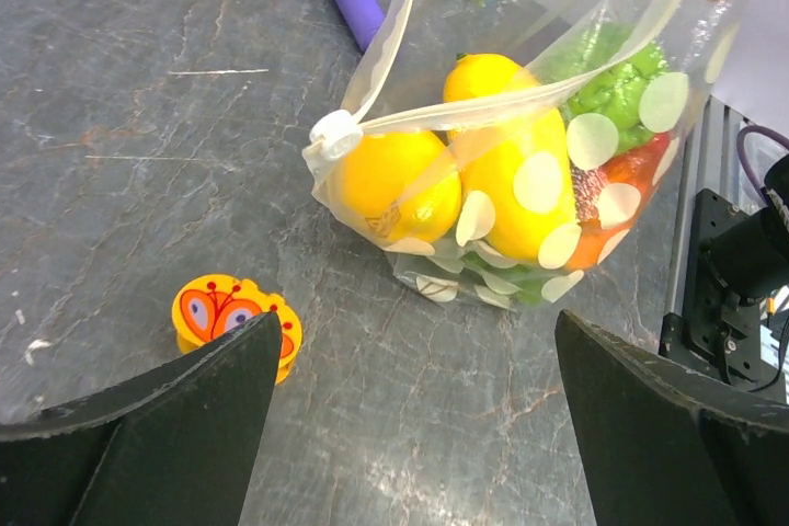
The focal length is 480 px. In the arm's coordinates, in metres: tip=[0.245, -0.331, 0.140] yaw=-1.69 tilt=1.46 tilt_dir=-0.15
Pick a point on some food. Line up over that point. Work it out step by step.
Food: pixel (389, 159)
Spot straight below the gripper: (344, 425)
Gap right in the image ≈ -0.008 m (measured in the arm's xy plane; from this camera angle, the point appears right of the landing spot)
Gap up in the image ≈ 0.088 m
Image right, in the arm's axes = (cos(yaw), sin(yaw)) = (cos(-1.69), sin(-1.69)) = (-0.119, -0.993)
Image up, in the arm's axes = (-sin(yaw), cos(yaw)) = (0.993, -0.119)
Move = gap right · image right + gap up · image up = -0.008 · (-0.119, -0.993) + 0.088 · (0.993, -0.119) = (0.088, -0.003) m
New position = tip + move = (0.245, -0.331) + (0.088, -0.003) = (0.333, -0.334) m
Distance to move = √(0.088² + (-0.003)²) = 0.088 m
Lined up to begin with (within 0.02 m)? 0.088 ≥ 0.02, so no
